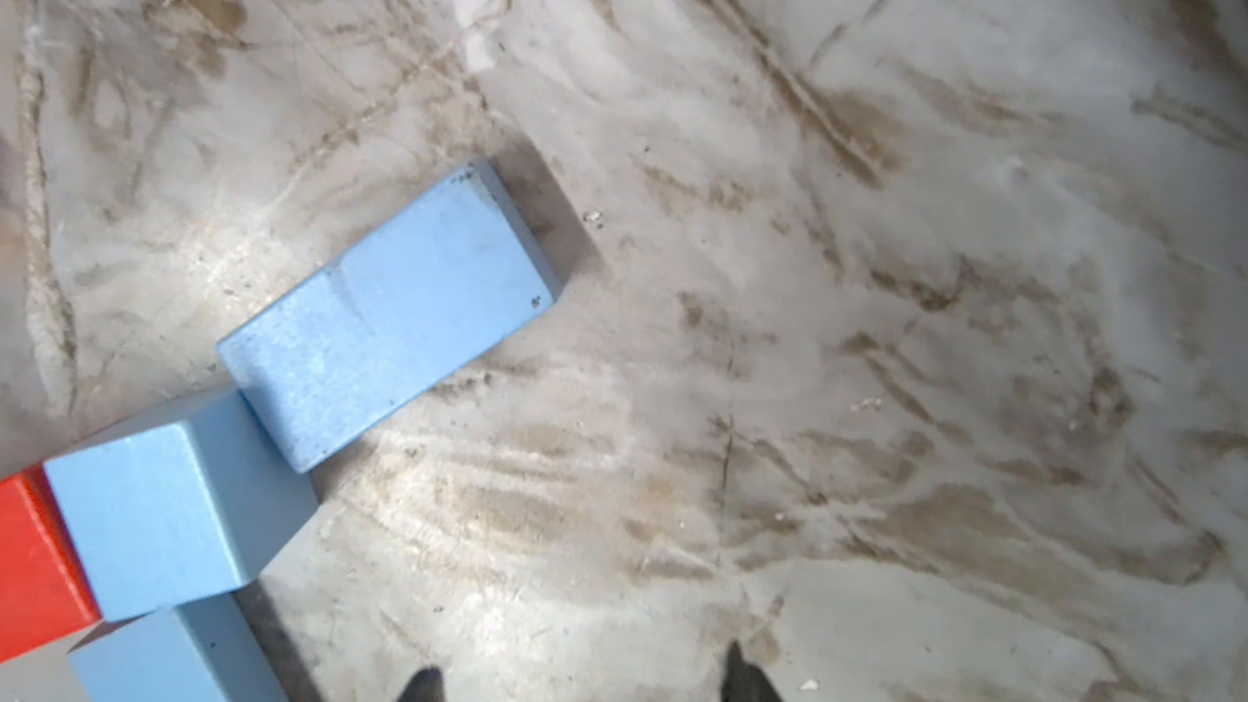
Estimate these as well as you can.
**Question:** Swinging the camera left or right: which one points it more at the blue block at pixel 183,501?
A. left
B. right
**Answer:** A.

**Question:** If the robot was trying to centre the blue block at pixel 183,501, did its aim overshoot to the left?
A. yes
B. no
**Answer:** B.

